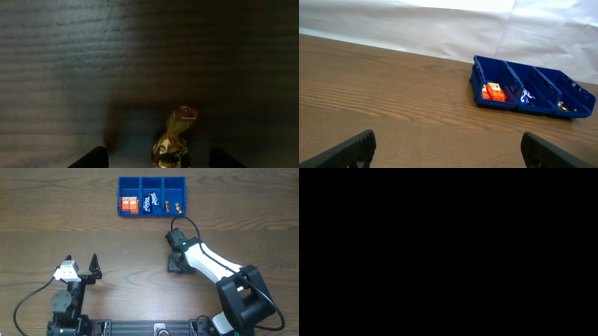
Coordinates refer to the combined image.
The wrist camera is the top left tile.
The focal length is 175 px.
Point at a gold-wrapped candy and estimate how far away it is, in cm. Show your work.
Pixel: (173, 151)
Edge pixels: (154, 143), (188, 148)
Size in the image = sqrt((188 - 154)^2 + (148 - 143)^2) = 34 px
True size: about 1.8 cm
Distance from the camera = focal length * true size / size in the image = 175 * 1.8 / 34 = 9.3 cm
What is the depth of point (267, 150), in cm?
9.9
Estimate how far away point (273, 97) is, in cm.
8.6
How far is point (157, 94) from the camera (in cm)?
8.6
